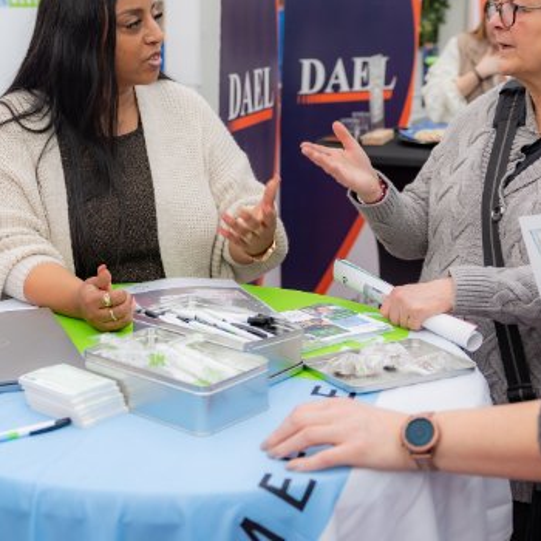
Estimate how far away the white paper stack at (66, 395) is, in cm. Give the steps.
Edges: (18, 379), (127, 410)
Real span ≈ 15.9 cm
Apparent span = √((127 - 18)² + (410 - 379)²) = 113 px
Focal length ≈ 960 px
Distance from the camera = focal length × real span / apparent span = 960 × 15.9 / 113 = 135.1 cm
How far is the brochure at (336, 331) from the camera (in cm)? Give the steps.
Edges: (302, 347), (391, 328)
Real span ≈ 16.5 cm
Apparent span = √((391 - 302)² + (347 - 328)²) = 91 px
Distance from the camera = focal length × real span / apparent span = 960 × 16.5 / 91 = 174.1 cm
